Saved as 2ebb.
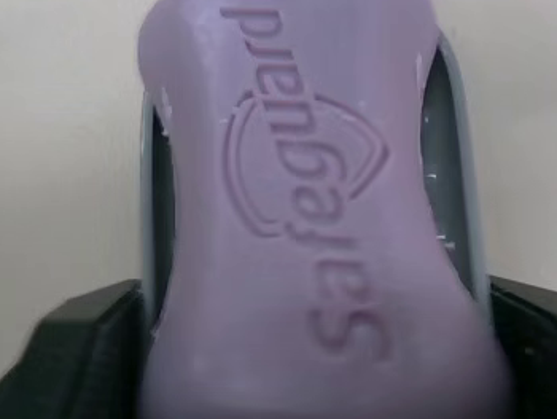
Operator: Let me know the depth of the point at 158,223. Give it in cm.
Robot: Roughly 9.6 centimetres
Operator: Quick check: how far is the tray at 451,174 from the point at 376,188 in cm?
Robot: Roughly 2.1 centimetres
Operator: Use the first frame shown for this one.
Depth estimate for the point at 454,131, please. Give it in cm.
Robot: Roughly 10.2 centimetres
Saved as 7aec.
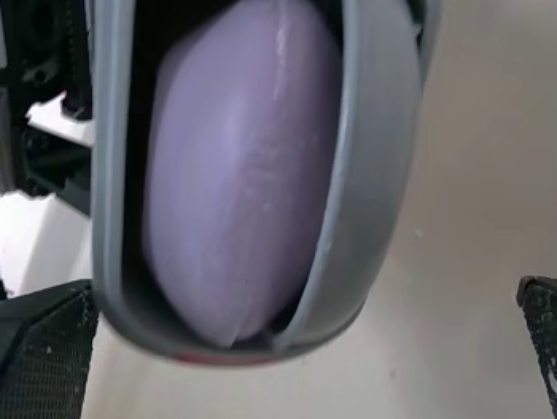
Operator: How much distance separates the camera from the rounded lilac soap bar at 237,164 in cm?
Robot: Roughly 6.6 centimetres
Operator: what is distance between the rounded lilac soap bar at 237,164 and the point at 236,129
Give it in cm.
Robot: Roughly 0.4 centimetres
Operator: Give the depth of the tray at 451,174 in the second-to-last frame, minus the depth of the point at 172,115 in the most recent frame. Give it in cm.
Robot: 2.4 centimetres
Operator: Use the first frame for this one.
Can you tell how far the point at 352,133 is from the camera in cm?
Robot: Roughly 8.7 centimetres
